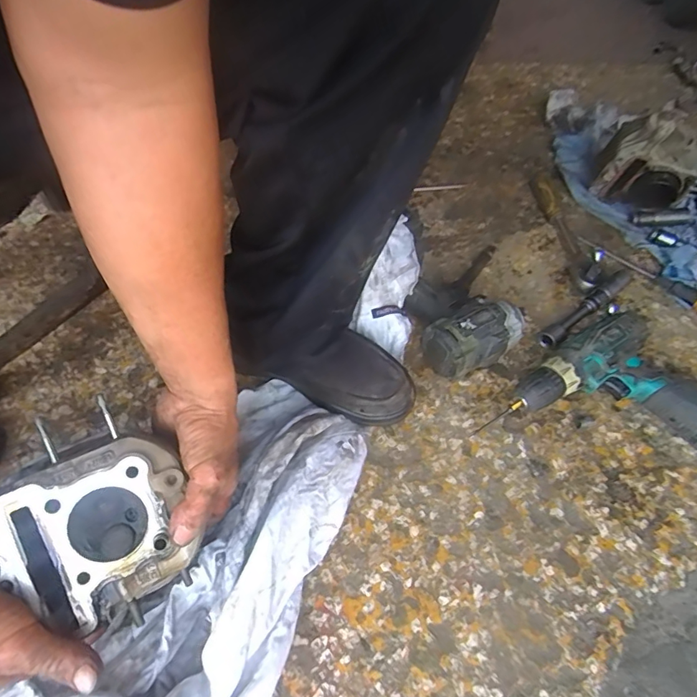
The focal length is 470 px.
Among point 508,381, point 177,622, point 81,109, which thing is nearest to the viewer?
point 81,109

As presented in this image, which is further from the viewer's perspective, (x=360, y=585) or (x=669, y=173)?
(x=669, y=173)

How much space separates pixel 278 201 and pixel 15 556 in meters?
0.297

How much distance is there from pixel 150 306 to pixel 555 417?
0.446 metres

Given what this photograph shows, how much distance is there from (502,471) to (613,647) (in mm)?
174

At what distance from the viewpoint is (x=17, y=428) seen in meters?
0.503

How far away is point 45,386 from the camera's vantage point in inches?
21.17

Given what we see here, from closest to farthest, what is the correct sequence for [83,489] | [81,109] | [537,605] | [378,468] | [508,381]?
[81,109], [83,489], [537,605], [378,468], [508,381]

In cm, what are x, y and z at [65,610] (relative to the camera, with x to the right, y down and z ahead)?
(-19.3, 17.8, 30.6)

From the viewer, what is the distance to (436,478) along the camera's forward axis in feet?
1.605

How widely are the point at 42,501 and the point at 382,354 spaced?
34.6 cm

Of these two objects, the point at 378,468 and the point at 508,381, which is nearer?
the point at 378,468

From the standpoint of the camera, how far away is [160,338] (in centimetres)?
32.6

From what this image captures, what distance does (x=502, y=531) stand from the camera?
0.458 meters

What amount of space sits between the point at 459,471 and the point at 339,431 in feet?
0.443

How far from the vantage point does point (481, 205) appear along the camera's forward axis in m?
0.767

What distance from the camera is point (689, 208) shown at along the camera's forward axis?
74.7 centimetres

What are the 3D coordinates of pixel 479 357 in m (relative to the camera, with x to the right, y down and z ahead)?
(0.146, 0.011, 0.524)

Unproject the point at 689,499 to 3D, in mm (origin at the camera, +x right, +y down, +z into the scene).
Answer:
(351, 157, 482)

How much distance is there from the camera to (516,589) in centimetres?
42.5

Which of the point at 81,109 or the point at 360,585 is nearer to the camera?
the point at 81,109

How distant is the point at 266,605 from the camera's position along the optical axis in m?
0.377

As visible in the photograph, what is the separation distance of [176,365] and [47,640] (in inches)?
7.58
